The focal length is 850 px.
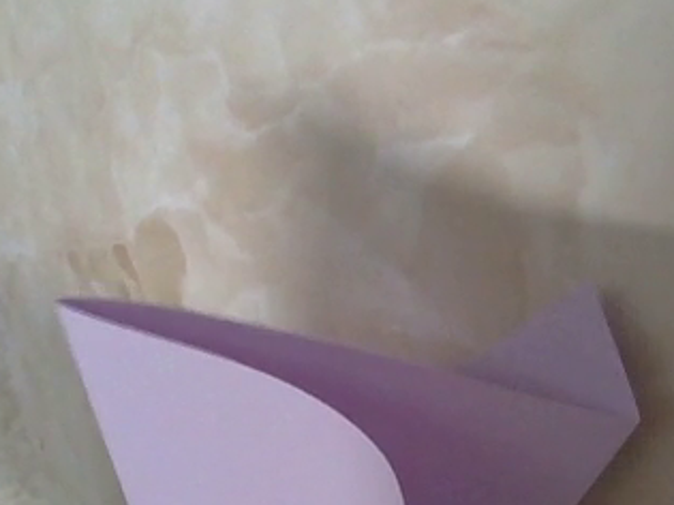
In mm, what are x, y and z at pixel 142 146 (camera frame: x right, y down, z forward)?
(-42, -22, 189)

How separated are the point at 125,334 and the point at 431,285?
4.3 cm

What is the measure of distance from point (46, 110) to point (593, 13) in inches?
6.98

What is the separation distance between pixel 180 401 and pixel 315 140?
1.83 inches

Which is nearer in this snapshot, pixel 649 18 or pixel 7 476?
pixel 649 18

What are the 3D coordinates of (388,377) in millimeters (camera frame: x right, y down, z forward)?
(6, 16, 104)

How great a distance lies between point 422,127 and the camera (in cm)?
11.6

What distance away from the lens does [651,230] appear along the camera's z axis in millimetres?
90

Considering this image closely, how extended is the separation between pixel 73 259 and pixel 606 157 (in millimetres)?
183

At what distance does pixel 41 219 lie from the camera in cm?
25.9

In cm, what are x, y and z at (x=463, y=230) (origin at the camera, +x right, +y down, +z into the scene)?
(1.7, -0.3, 11.3)

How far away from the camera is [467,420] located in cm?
9.9

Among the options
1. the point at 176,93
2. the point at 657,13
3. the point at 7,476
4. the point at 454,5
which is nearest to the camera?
the point at 657,13

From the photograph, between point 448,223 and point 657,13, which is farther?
point 448,223

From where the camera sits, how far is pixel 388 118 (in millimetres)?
122

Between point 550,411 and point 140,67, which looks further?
point 140,67

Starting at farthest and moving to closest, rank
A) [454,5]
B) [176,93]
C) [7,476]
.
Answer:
1. [7,476]
2. [176,93]
3. [454,5]

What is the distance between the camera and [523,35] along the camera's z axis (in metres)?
0.099

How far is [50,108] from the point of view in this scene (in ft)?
0.756

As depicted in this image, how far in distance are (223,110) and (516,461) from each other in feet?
0.290

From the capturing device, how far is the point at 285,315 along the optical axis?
15.6cm

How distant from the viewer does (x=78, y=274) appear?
0.244 m
